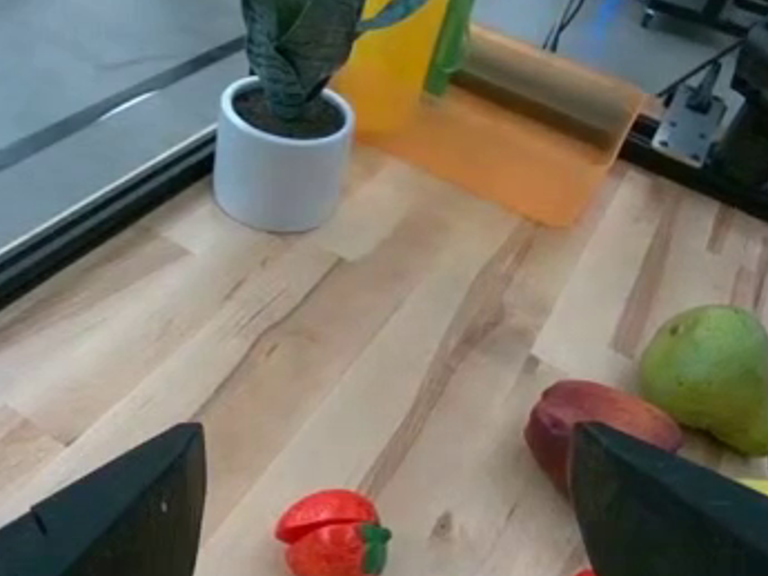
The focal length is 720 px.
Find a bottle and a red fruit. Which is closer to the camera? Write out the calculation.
Bottle: at (381, 74), depth: about 59.1 cm
Red fruit: at (337, 505), depth: about 32.5 cm
Depths: 32.5 < 59.1
Answer: red fruit
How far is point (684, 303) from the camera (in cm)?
55.1
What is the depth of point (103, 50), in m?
2.418
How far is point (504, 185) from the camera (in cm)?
59.1
